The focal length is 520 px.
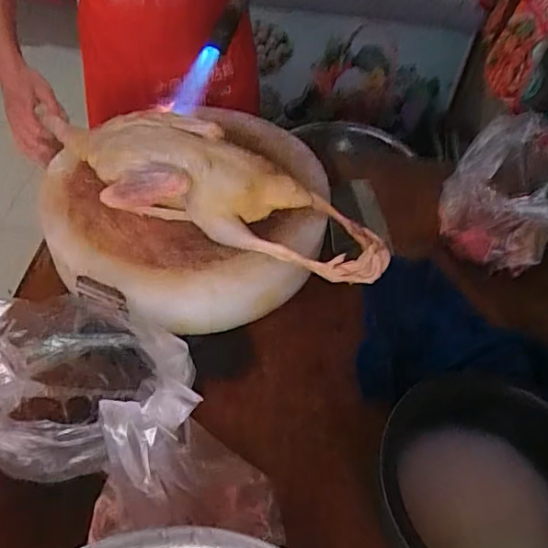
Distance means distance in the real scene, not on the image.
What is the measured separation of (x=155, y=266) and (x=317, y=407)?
27.5 centimetres

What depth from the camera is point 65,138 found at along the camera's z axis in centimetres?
79.5

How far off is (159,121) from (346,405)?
447 mm

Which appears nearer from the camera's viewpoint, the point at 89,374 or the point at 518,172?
the point at 89,374

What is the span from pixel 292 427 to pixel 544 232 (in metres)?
0.45

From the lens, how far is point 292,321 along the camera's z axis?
719mm

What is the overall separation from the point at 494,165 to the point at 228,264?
1.544ft

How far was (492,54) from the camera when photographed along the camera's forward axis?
1.07 meters

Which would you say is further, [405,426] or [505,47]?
[505,47]

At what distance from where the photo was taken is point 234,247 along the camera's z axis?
0.69 m

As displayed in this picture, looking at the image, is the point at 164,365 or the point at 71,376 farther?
the point at 71,376

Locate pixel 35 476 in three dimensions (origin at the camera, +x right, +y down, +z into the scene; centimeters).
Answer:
(-23.7, 20.2, 51.7)

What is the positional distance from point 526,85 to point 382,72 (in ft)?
1.76

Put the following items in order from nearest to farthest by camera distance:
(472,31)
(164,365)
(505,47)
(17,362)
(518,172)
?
(164,365)
(17,362)
(518,172)
(505,47)
(472,31)

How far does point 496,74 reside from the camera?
1.04 meters

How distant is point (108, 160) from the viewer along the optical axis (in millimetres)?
710

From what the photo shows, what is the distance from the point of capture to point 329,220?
0.73 metres

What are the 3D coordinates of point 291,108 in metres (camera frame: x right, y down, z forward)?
(0.055, -0.505, 1.579)

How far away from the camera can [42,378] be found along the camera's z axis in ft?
2.12

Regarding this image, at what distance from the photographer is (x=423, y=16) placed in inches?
53.30

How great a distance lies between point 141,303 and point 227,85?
58.2cm

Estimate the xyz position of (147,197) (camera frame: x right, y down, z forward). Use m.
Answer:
(-0.162, -0.099, 0.666)

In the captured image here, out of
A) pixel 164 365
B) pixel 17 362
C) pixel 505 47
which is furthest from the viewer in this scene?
pixel 505 47
